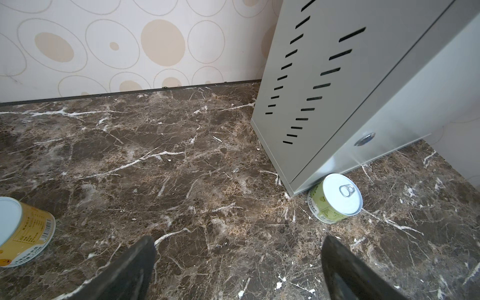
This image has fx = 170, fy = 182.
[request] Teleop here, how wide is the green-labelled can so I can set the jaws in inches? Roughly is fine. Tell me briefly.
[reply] Somewhere near 4 in.
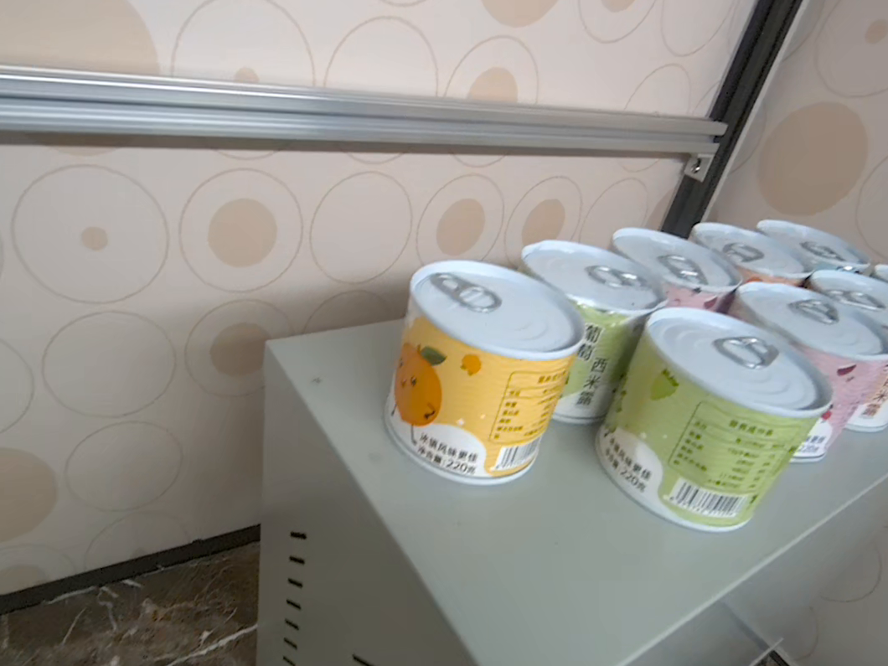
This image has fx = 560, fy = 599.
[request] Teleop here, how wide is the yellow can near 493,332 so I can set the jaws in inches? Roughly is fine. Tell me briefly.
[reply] Somewhere near 3 in.
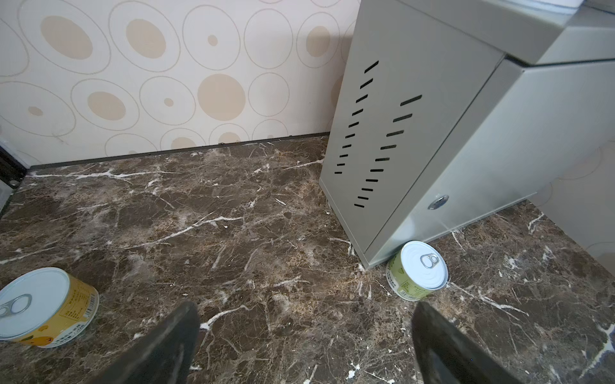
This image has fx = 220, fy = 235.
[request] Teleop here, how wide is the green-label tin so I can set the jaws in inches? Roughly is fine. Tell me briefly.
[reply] Somewhere near 4 in.
